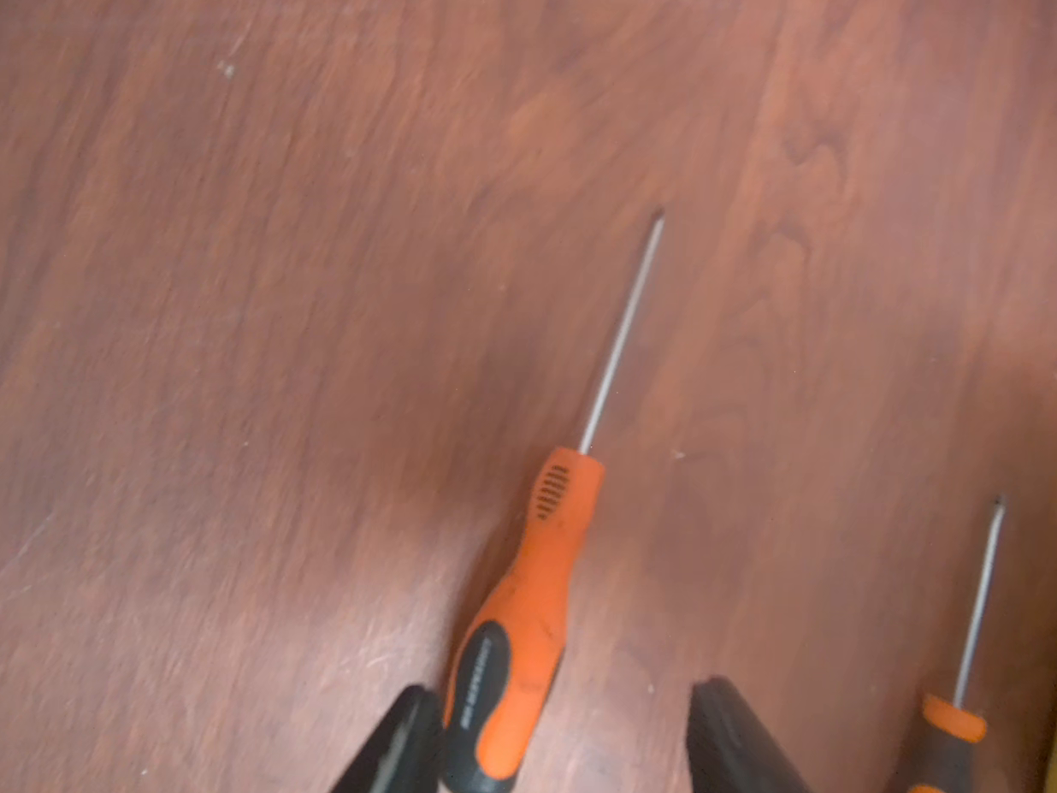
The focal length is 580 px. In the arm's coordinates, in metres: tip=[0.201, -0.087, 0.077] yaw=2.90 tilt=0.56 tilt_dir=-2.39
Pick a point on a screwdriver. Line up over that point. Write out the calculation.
Screwdriver: at (500, 682)
Going straight down, the gripper lands at: (503, 585)
Error right in the picture ≈ -0.002 m
Error up in the picture ≈ -0.019 m
Picture right, in the arm's axes = (cos(yaw), sin(yaw)) = (cos(2.90), sin(2.90)) = (-0.971, 0.239)
Picture up, in the arm's axes = (-sin(yaw), cos(yaw)) = (-0.239, -0.971)
Move = error right × picture right + error up × picture up = -0.002 × (-0.971, 0.239) + (-0.019) × (-0.239, -0.971) = (0.006, 0.018) m
Goal = tip + move = (0.201, -0.087) + (0.006, 0.018) = (0.207, -0.069) m
Length of the move = √(0.006² + 0.018²) = 0.019 m
Already lined up (within 0.02 m)? 0.019 < 0.02, so yes
